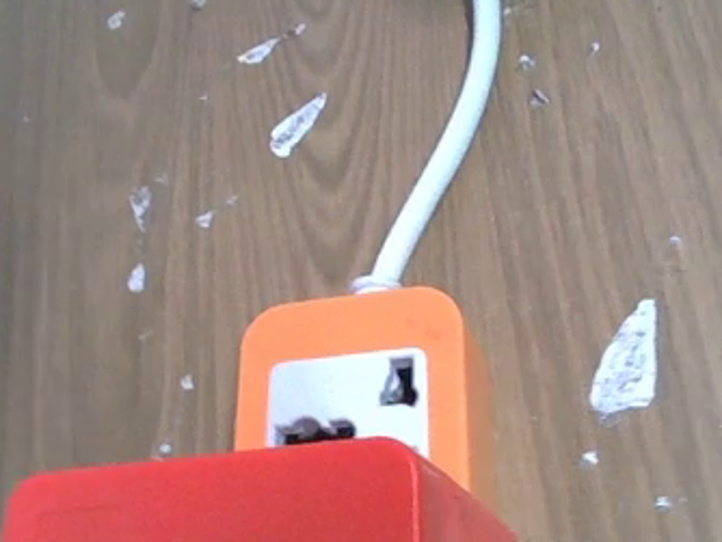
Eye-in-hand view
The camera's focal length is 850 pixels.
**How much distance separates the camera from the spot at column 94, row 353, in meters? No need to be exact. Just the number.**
0.23

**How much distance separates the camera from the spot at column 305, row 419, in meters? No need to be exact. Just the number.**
0.17

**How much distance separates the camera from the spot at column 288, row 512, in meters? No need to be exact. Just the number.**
0.10

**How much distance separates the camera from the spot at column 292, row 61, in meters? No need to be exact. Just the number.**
0.26

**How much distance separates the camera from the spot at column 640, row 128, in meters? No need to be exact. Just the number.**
0.21

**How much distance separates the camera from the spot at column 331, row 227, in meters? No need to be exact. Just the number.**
0.23

